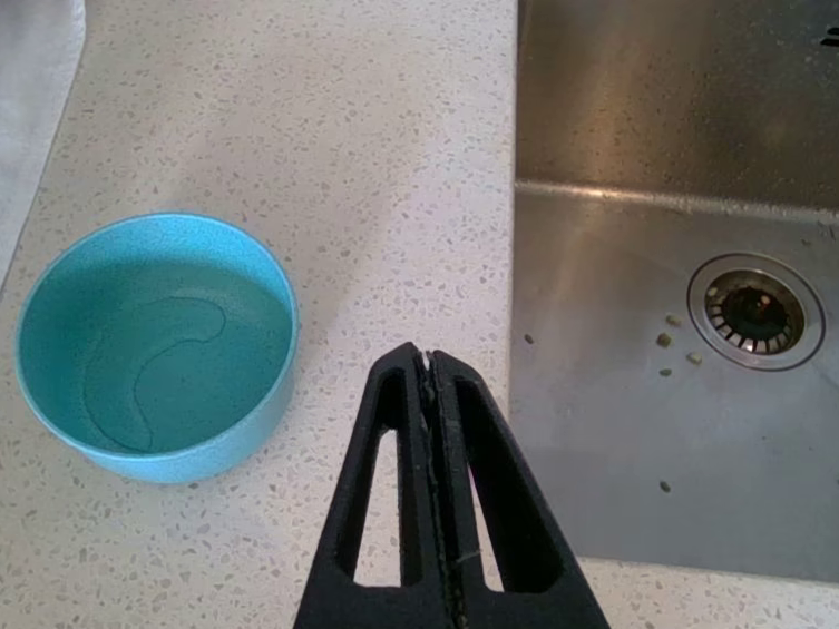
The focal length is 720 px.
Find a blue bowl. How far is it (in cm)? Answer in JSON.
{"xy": [158, 324], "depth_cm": 33.7}
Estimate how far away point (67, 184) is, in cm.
38.9
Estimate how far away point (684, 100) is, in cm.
58.1
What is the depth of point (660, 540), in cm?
55.8
